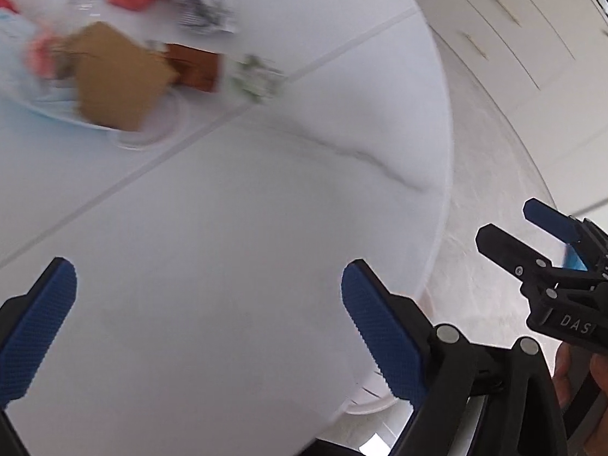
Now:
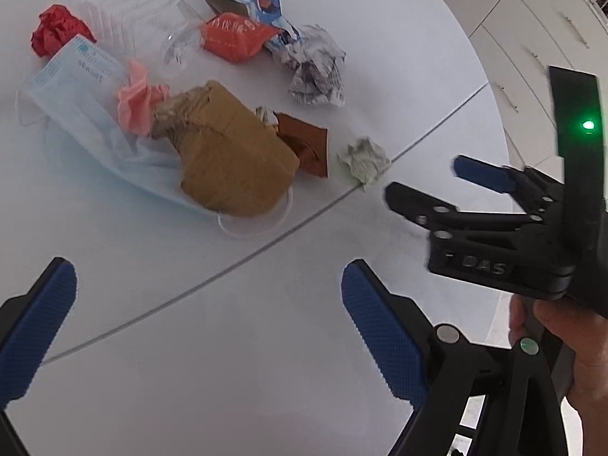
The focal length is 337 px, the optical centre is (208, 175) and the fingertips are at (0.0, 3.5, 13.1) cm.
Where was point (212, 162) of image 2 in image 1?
[94, 83]
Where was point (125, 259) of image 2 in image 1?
[39, 180]
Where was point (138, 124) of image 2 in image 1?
[48, 69]
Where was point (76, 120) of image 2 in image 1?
out of view
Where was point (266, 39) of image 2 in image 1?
out of view
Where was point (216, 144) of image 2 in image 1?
[94, 67]
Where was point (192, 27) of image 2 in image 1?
out of view
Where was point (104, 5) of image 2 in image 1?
out of view
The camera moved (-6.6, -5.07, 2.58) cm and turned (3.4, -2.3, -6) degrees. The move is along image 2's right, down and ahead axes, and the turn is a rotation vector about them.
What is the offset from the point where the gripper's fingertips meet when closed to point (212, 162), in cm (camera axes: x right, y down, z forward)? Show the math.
In image 1: (94, 83)
Lens distortion: too large to triangulate
Depth by eye ≈ 19.7 cm
Right of the camera = (x - centre x) * depth / focal length = (212 - 208) * 19.7 / 337 = 0.2 cm
Down from the camera = (y - centre y) * depth / focal length = (162 - 175) * 19.7 / 337 = -0.8 cm
Offset = (right, down, depth) - fingertips = (0.2, -0.8, 19.7) - (0.0, 3.5, 13.1) = (0.2, -4.3, 6.6) cm
If I closed now, would that point be between the fingertips? no
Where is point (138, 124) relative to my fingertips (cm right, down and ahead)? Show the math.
In image 1: (48, 69)
Lens distortion: too large to triangulate
Depth by eye ≈ 22.9 cm
Right of the camera = (x - centre x) * depth / focal length = (138 - 208) * 22.9 / 337 = -4.8 cm
Down from the camera = (y - centre y) * depth / focal length = (124 - 175) * 22.9 / 337 = -3.5 cm
Offset = (right, down, depth) - fingertips = (-4.8, -3.5, 22.9) - (0.0, 3.5, 13.1) = (-4.8, -7.0, 9.8) cm
If I closed now, would that point be between the fingertips? no
